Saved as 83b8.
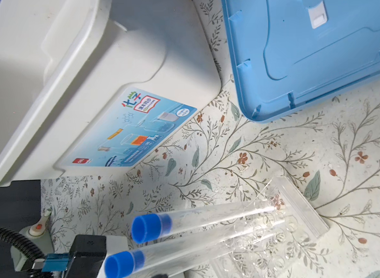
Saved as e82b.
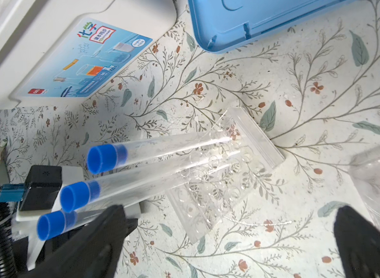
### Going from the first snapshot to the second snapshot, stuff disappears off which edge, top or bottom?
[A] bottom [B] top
[B]

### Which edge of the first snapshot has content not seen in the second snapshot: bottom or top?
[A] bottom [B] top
[B]

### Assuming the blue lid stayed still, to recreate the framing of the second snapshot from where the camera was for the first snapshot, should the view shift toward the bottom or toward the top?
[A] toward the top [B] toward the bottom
[B]

